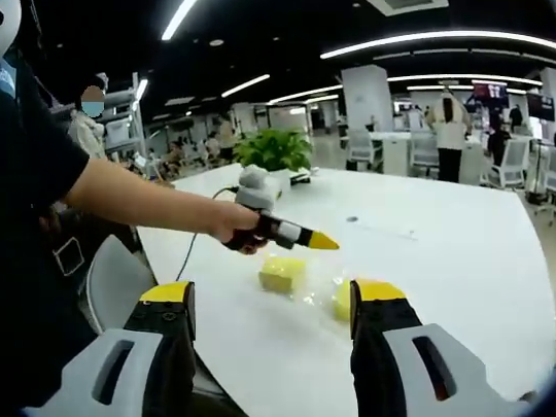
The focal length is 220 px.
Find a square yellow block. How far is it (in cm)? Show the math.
Position in the image: (280, 273)
Opposite edges: (258, 274), (305, 277)
Apparent span = sqrt((305 - 258)**2 + (277 - 274)**2) = 47 px
Physical span ~ 9.9 cm
Distance = focal length * physical span / apparent span = 220 * 9.9 / 47 = 46.3 cm
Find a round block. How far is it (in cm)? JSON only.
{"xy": [344, 300], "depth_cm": 32.4}
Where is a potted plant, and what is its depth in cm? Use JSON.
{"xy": [273, 149], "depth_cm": 94.0}
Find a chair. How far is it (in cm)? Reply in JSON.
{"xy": [109, 284], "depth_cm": 31.5}
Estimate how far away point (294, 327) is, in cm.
32.4
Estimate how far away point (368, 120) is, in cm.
516.2
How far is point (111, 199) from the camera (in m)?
0.273
